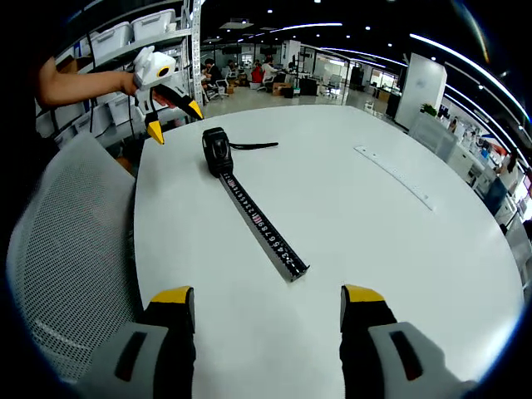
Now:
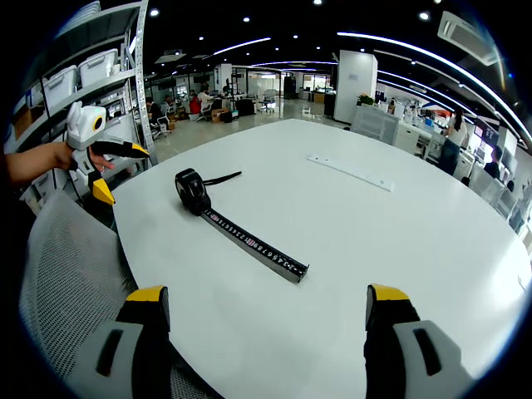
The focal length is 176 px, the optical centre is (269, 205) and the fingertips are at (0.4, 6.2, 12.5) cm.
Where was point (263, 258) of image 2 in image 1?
[263, 242]
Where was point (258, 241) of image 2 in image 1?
[265, 220]
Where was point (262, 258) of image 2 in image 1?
[262, 240]
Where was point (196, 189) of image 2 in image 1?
[219, 149]
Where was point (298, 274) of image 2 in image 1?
[293, 272]
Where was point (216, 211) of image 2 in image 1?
[235, 177]
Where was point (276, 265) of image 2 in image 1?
[273, 254]
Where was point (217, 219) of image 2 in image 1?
[233, 185]
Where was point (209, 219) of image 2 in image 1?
[225, 184]
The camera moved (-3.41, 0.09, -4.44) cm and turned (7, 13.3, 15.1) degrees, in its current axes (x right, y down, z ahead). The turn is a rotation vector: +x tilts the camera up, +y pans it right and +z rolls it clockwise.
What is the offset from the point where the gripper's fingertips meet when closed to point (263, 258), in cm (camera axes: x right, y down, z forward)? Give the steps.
Same point in image 1: (263, 242)
Lens distortion: small
Corrected for the turn = (263, 242) rotated by (-7, -13.3, -15.1) degrees = (234, 272)
Parallax in x = 234 - 263 = -29 px
Pixels from centre = 234 - 269 = -35 px
Depth = (focal length * move right - pixels from centre * move ahead) / parallax = (176 * (-3.41) - (-35) * (-4.44)) / (-29) = (-600.16 - 155.4) / (-29) = -755.56 / (-29) = 26.1 cm
Right of the camera ≈ -0.8 cm
Down from the camera ≈ 8.2 cm
From the fingertips = (right, down, depth) - fingertips = (-0.8, 8.2, 26.1) - (0.4, 6.2, 12.5) = (-1.2, 2.0, 13.6) cm
If I closed now, would that point be between the fingertips? no
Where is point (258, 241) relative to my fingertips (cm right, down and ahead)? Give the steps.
Same point in image 1: (265, 220)
Lens distortion: small
Corrected for the turn = (265, 220) rotated by (-7, -13.3, -15.1) degrees = (230, 249)
Parallax in x = 230 - 258 = -28 px
Pixels from centre = 230 - 269 = -39 px
Depth = (focal length * move right - pixels from centre * move ahead) / parallax = (176 * (-3.41) - (-39) * (-4.44)) / (-28) = (-600.16 - 173.16) / (-28) = -773.32 / (-28) = 27.6 cm
Right of the camera = (x - centre x) * depth / focal length = (258 - 269) * 27.6 / 176 = -1.7 cm
Down from the camera = (y - centre y) * depth / focal length = (241 - 205) * 27.6 / 176 = 5.6 cm
From the fingertips = (right, down, depth) - fingertips = (-1.7, 5.6, 27.6) - (0.4, 6.2, 12.5) = (-2.1, -0.6, 15.1) cm
If I closed now, would that point be between the fingertips? no
